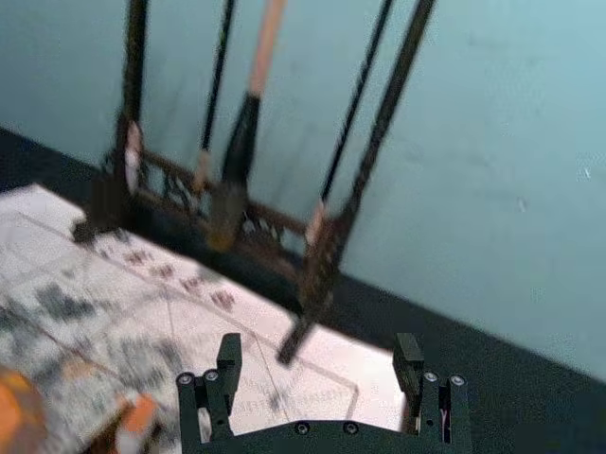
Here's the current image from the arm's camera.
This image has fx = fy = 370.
[request] Estimate depth: pixel (x=305, y=263). In inches, please. Use a full sentence.
[reply] The range from the camera to pixel (x=305, y=263) is 13.0 inches.
[request] Less than 4 inches from the camera: is that where pixel (x=50, y=407) is? Return a boolean.
[reply] False
[request] Which is more close to camera, pixel (x=582, y=391) or pixel (x=34, y=166)? Use a full sentence.
[reply] Of pixel (x=582, y=391) and pixel (x=34, y=166), nearest the camera position is pixel (x=582, y=391).
[request] What's the distance from my viewpoint to pixel (x=523, y=379) in inches? Use a full sentence.
[reply] The camera depth at pixel (x=523, y=379) is 14.9 inches.
[request] For pixel (x=80, y=414) and pixel (x=162, y=222), which is farther from the camera? Use a full sentence.
[reply] Of the two, pixel (x=80, y=414) and pixel (x=162, y=222), the farther is pixel (x=162, y=222).
[request] How far is pixel (x=80, y=414) located from pixel (x=162, y=222) in inches? Use a full sentence.
[reply] In the real scene, pixel (x=80, y=414) and pixel (x=162, y=222) are separated by 10.2 inches, point to point.
